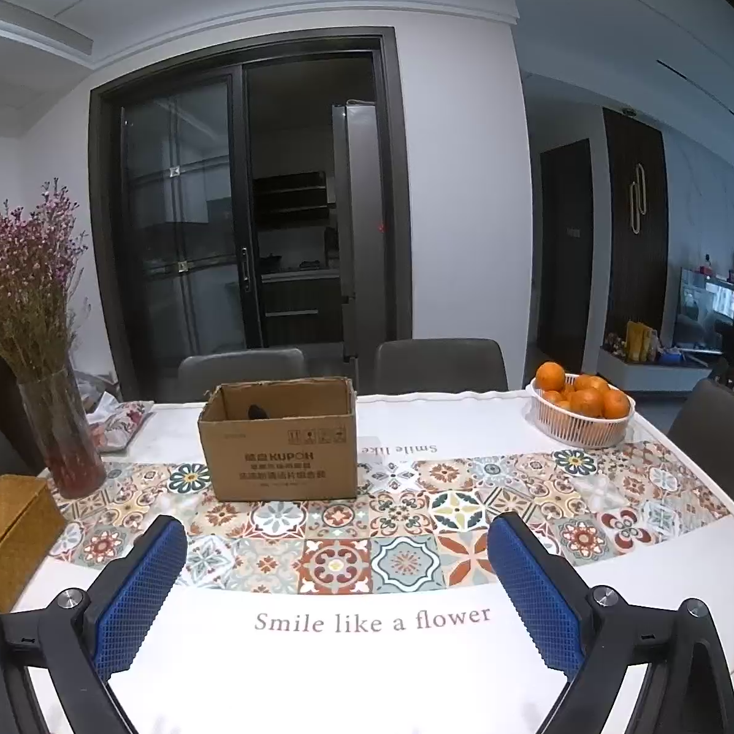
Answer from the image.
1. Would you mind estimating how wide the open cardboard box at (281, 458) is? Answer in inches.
The physical width of the open cardboard box at (281, 458) comes out to 9.2in.
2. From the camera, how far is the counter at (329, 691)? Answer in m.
From the viewpoint of this photo, the counter at (329, 691) is 0.303m away.
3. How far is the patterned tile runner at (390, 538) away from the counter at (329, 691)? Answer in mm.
The direct distance between the patterned tile runner at (390, 538) and the counter at (329, 691) works out to 239mm.
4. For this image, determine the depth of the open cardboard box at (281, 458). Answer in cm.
The depth of the open cardboard box at (281, 458) is 54.9cm.
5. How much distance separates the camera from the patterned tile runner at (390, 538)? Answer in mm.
In this image, the depth of the patterned tile runner at (390, 538) is roughly 501mm.
